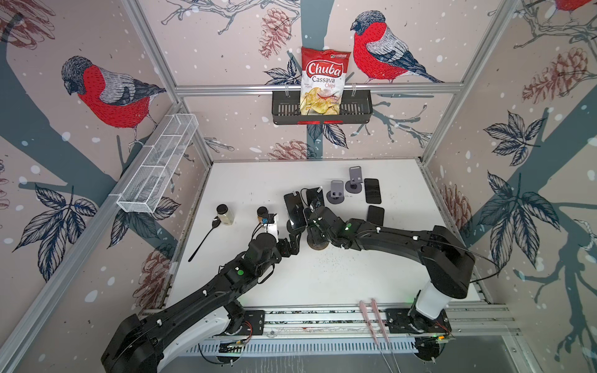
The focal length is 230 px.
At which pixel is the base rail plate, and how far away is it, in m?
(383, 328), 0.715 m
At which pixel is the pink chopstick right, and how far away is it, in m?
(374, 304), 0.795 m
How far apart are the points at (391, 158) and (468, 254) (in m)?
0.85
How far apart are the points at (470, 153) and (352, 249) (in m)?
0.69
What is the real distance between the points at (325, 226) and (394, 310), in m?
0.40
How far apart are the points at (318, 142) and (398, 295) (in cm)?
77.3
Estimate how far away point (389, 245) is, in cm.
53.6
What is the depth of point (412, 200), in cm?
105.6
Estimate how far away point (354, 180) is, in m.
1.07
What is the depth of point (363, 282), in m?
0.83
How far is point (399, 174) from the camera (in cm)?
118.6
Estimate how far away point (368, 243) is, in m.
0.58
